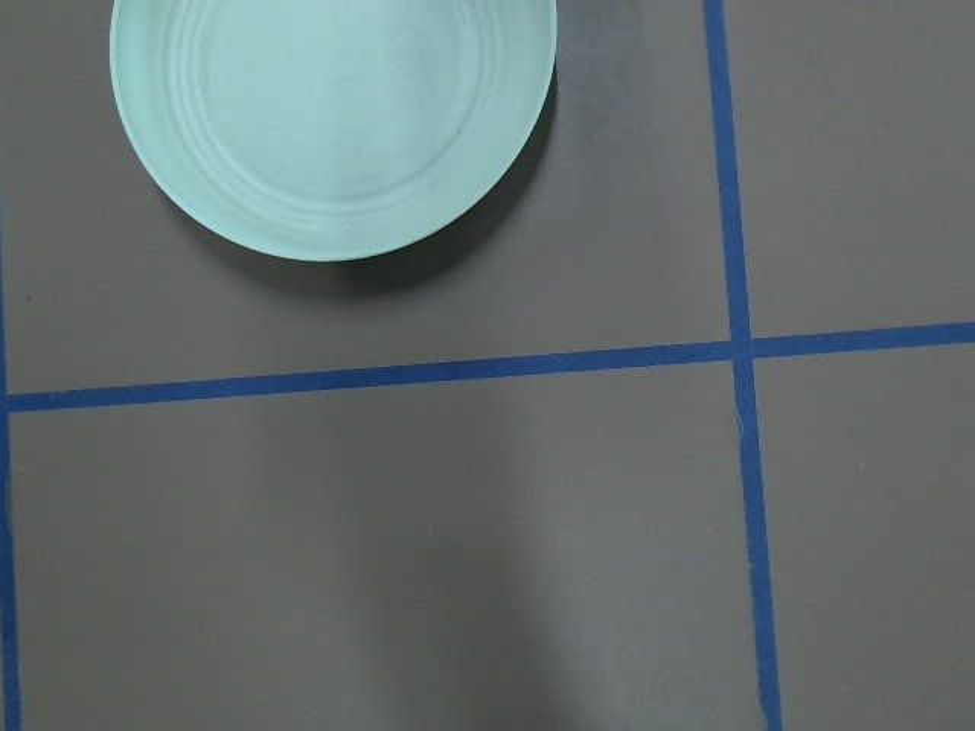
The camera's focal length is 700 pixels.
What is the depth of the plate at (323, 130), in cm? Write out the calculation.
Physical span ≈ 20.9 cm
Edges: (125, 130), (530, 130)
Span in pixels = 530 - 125 = 405 px
Distance from the camera = focal length · physical span / span in pixels = 700 · 20.9 / 405 = 36.1 cm
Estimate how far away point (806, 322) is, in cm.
36.4
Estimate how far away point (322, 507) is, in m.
0.38
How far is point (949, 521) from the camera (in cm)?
35.8
